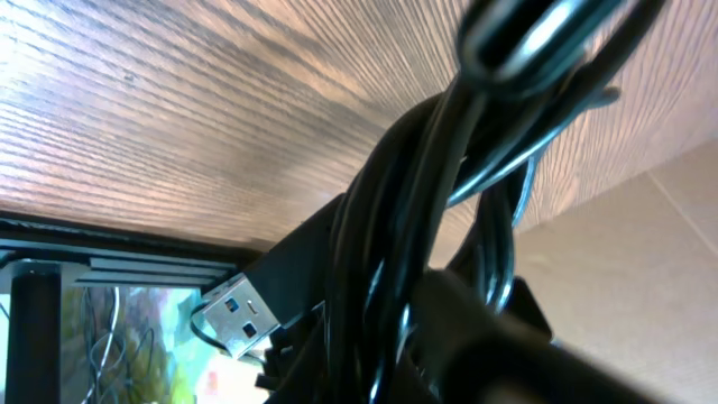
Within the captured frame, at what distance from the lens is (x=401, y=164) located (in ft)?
0.272

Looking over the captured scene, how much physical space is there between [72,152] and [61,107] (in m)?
0.034

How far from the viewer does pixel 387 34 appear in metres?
0.204

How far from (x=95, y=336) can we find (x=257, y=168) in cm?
114.0

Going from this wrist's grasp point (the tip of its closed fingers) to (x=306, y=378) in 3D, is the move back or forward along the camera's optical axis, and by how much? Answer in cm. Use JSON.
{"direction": "back", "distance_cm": 3.4}

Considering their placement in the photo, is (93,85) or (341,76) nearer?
(93,85)

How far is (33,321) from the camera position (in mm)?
224

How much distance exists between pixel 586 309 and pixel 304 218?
69.4cm

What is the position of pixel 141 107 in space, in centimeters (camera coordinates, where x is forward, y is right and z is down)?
(18.8, -11.4, -5.0)

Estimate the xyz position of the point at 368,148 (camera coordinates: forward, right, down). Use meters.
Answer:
(0.300, 0.007, -0.044)

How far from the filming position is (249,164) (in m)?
0.262

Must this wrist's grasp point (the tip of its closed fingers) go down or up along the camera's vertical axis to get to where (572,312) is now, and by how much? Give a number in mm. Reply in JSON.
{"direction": "down", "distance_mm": 201}

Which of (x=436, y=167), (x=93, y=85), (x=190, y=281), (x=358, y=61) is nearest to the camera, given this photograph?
(x=436, y=167)

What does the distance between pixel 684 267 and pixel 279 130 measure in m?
0.849

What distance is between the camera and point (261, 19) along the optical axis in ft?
0.559

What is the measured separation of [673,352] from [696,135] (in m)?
0.406

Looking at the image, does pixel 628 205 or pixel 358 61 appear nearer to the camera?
pixel 358 61

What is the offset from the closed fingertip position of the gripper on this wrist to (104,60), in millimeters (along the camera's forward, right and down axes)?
(65, -113, -97)

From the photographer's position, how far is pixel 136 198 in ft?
0.818

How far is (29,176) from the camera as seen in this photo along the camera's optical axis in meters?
0.201

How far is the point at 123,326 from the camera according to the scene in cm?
143.5

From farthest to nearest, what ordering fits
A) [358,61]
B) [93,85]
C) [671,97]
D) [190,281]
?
[671,97]
[190,281]
[358,61]
[93,85]

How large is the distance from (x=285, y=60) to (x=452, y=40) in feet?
0.348

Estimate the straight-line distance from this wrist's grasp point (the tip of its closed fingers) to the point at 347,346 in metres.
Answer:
0.016

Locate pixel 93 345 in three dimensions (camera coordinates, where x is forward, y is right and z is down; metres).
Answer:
(1.046, -0.773, 0.412)

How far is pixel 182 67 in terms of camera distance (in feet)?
0.582

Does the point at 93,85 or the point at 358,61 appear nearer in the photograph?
the point at 93,85
